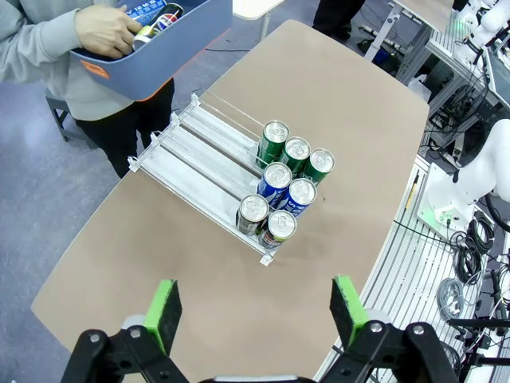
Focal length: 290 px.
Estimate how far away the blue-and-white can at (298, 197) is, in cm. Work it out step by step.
True size ≈ 4.9 cm
Edge pixels: (287, 191), (311, 204)
Size in pixels = √((311 - 287)² + (204 - 191)²) = 27 px
Distance from the camera = focal length · true size / size in pixels = 290 · 4.9 / 27 = 52.6 cm
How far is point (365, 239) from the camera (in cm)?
64.7
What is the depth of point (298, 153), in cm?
53.4
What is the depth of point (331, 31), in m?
2.09
